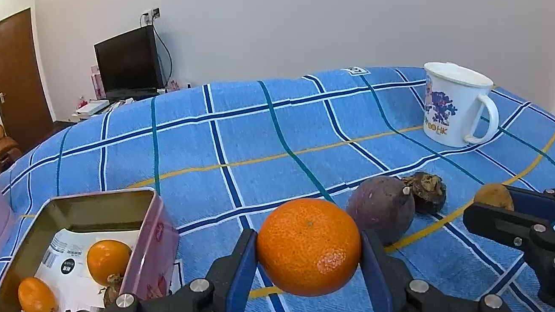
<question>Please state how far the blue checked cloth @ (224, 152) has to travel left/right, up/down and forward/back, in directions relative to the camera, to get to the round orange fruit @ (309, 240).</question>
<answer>9.7 cm to the right, then 4.7 cm down, then 19.5 cm back</answer>
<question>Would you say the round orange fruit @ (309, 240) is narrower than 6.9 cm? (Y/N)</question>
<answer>Y</answer>
